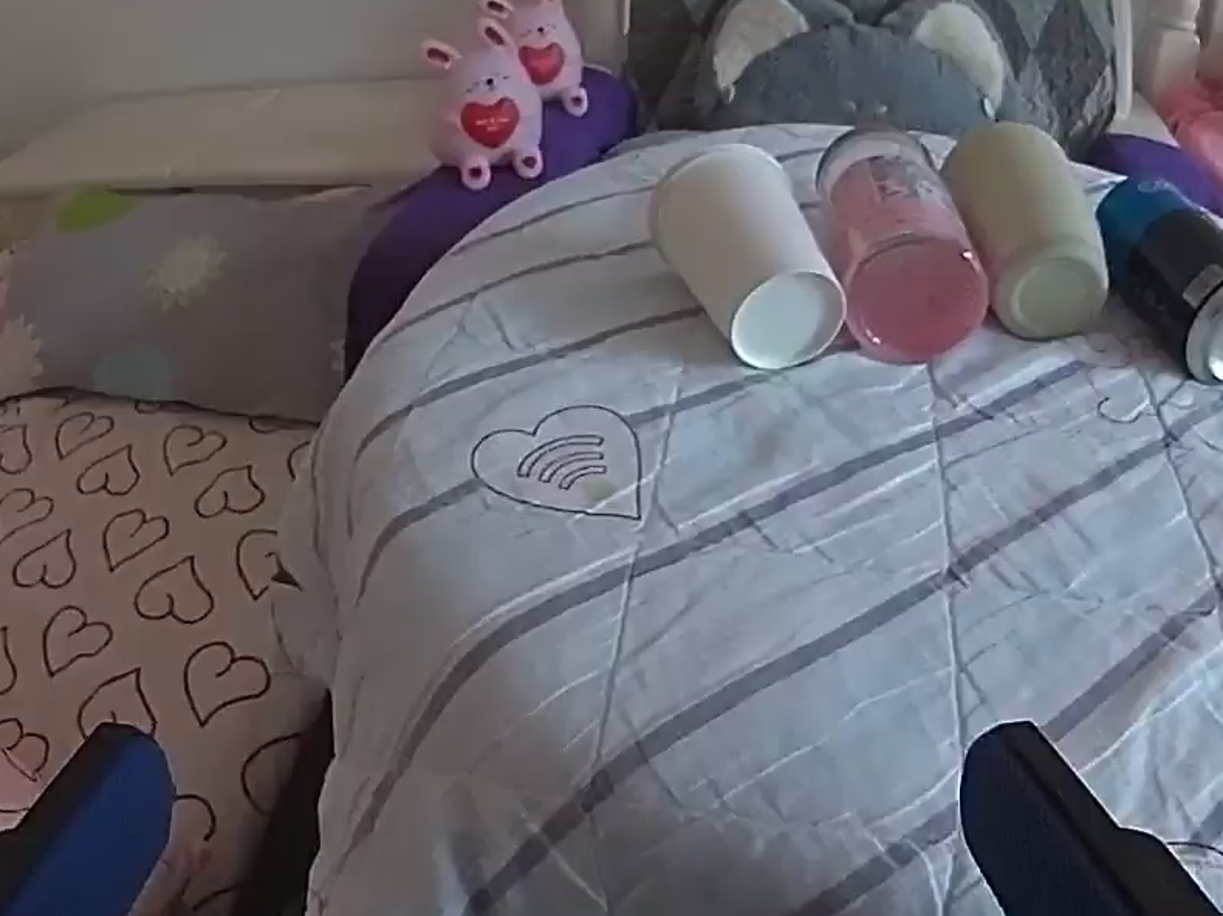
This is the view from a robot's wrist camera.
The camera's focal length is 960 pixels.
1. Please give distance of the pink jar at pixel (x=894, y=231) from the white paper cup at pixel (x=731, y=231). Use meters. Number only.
0.071
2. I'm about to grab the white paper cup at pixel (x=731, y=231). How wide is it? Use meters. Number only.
0.060
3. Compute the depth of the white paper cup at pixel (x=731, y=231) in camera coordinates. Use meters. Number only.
0.397
